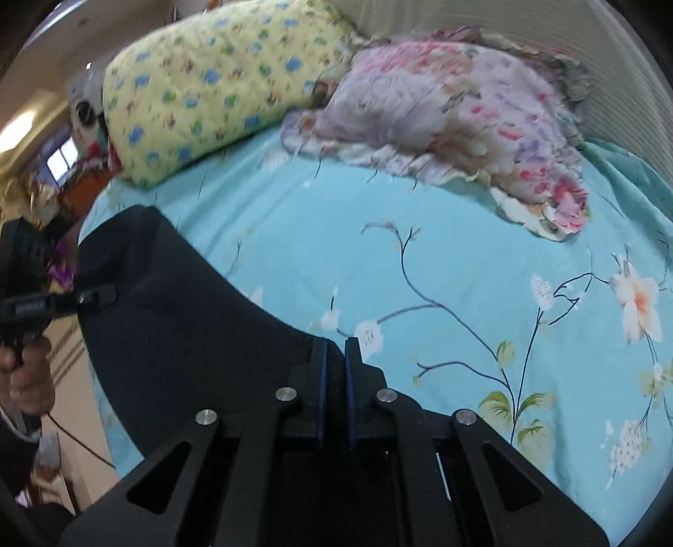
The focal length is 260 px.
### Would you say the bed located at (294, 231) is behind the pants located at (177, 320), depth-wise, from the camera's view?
yes

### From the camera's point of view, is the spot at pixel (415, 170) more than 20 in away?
no

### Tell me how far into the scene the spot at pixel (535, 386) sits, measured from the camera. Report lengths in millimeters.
135

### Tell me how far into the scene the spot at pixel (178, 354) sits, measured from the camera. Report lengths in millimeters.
155

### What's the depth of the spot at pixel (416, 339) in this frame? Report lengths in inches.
7.2

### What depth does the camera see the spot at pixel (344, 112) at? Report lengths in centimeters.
34.7

